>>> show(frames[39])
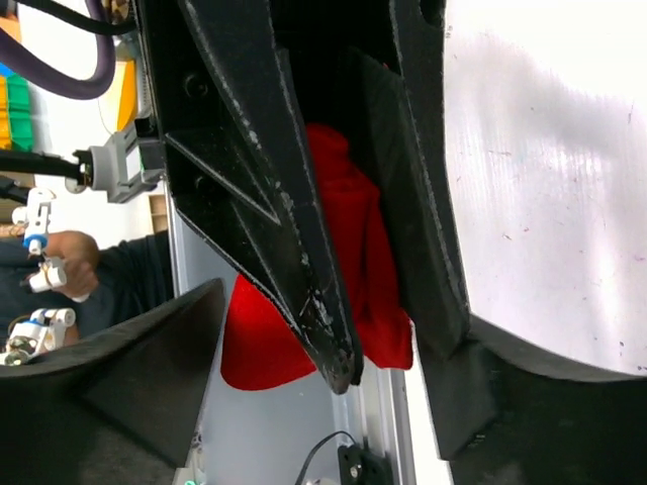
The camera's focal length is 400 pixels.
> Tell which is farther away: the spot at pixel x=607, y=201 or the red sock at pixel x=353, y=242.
the spot at pixel x=607, y=201
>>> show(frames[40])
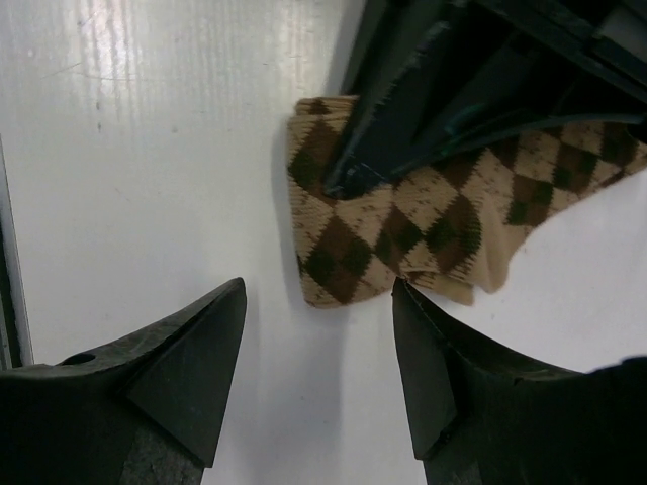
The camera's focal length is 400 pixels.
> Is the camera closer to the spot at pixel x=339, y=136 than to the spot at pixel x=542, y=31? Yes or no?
no
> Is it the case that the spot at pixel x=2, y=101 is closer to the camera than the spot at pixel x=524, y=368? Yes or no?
no
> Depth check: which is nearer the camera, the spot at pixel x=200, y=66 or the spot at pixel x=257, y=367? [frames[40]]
the spot at pixel x=200, y=66
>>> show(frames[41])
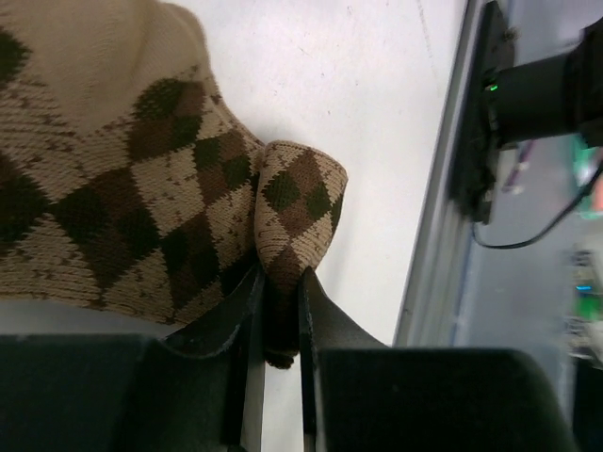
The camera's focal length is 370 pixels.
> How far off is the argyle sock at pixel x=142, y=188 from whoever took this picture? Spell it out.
eleven centimetres
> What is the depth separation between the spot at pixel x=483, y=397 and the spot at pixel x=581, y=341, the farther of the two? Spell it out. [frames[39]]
seventeen centimetres
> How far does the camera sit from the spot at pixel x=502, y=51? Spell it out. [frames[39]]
twenty-eight centimetres
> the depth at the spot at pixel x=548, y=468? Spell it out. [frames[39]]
six centimetres
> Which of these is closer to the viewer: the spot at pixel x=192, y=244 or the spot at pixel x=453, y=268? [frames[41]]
the spot at pixel x=192, y=244
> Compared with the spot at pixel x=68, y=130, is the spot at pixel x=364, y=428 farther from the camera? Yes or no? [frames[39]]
no
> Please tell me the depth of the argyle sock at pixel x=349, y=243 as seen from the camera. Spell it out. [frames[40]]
fifteen centimetres
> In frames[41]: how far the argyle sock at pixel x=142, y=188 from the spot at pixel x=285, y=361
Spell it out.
seven centimetres
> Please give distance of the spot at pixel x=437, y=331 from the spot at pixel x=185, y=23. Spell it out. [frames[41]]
twenty-six centimetres
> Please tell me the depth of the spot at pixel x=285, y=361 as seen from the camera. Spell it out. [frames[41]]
thirteen centimetres
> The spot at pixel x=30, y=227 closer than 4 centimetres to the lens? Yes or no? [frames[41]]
no
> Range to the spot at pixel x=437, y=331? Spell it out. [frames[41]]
twenty-eight centimetres
